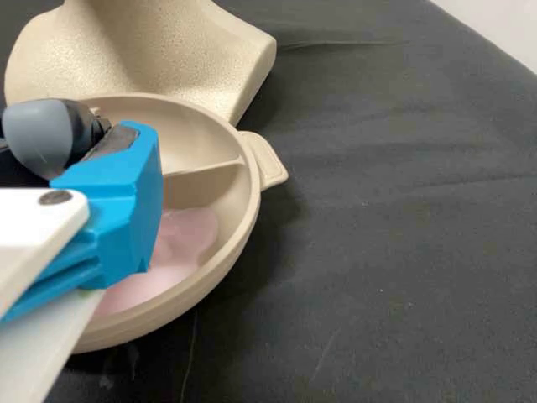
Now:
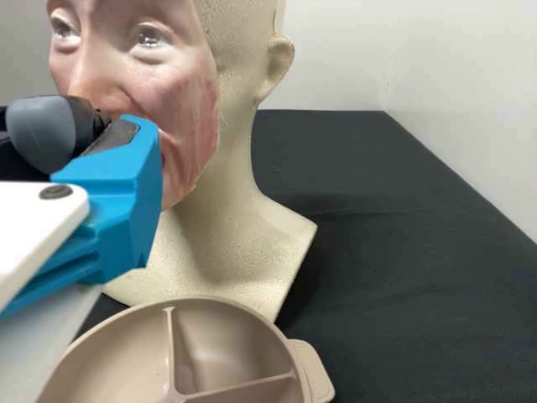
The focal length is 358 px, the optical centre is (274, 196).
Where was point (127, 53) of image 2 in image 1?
out of view
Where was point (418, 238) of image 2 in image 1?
[393, 63]
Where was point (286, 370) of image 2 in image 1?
[234, 157]
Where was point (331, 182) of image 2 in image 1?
[298, 14]
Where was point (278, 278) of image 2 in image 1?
[228, 83]
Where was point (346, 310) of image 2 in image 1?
[308, 128]
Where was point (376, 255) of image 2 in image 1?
[345, 80]
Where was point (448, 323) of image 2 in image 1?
[417, 135]
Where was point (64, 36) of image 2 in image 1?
out of view
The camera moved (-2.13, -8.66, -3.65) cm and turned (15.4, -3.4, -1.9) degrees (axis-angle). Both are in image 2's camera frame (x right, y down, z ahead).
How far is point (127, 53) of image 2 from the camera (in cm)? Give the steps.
In image 1: out of view, so can't triangulate
Depth by eye: about 21.0 cm
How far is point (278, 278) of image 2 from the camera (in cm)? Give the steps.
In image 1: (228, 83)
Lens distortion: small
Without the rotation = (228, 83) rotated by (-15.4, 3.4, 1.9) degrees = (253, 182)
Shift in y = 182 - 278 = -96 px
Pixels from centre = 182 - 196 = -14 px
Depth = (focal length * move down - pixels from centre * move ahead) / shift = (358 * (-8.66) - (-14) * (-3.65)) / (-96) = (-3100.28 - 51.1) / (-96) = -3151.38 / (-96) = 32.8 cm
